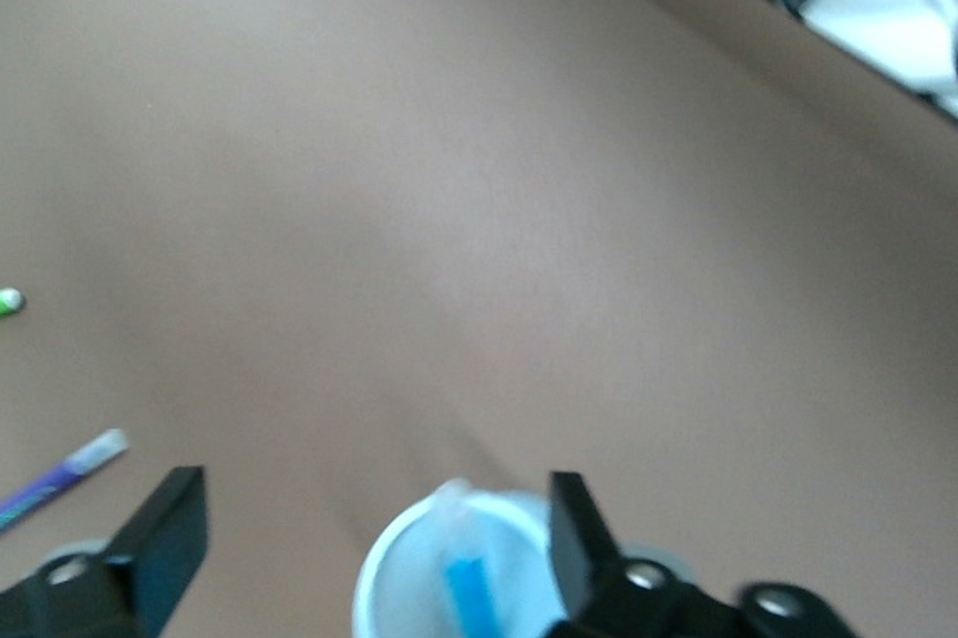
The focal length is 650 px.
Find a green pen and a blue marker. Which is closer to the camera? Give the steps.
Green pen: at (4, 302), depth ≈ 48.7 cm
Blue marker: at (461, 536), depth ≈ 29.3 cm
Compare the depths: 29.3 < 48.7
Closer: blue marker
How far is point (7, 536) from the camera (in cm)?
43.7
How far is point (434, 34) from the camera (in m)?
0.444
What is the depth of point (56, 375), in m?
0.463
